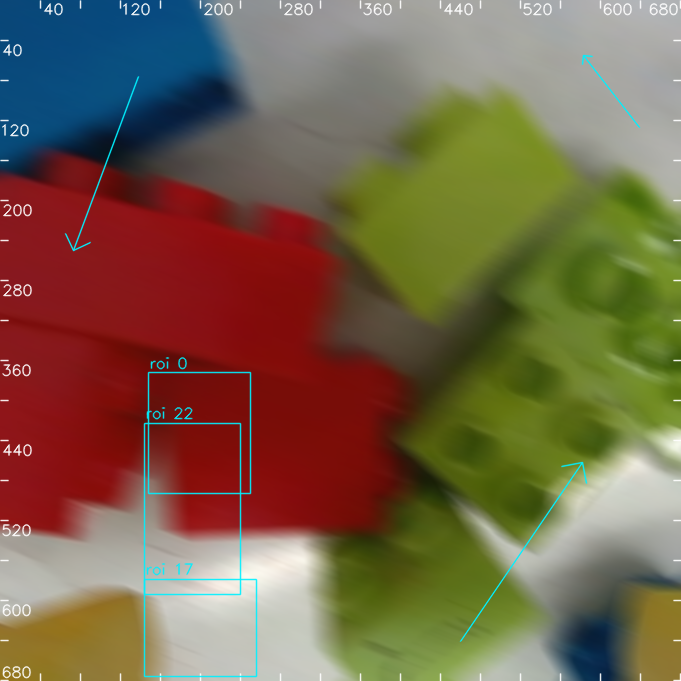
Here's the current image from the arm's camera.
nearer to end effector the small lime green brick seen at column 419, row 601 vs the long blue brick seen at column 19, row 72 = small lime green brick
